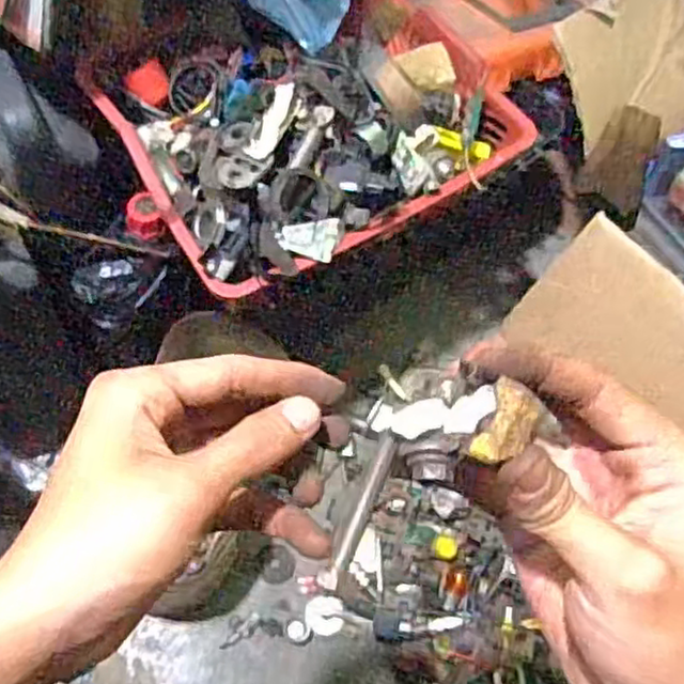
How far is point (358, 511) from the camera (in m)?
0.243
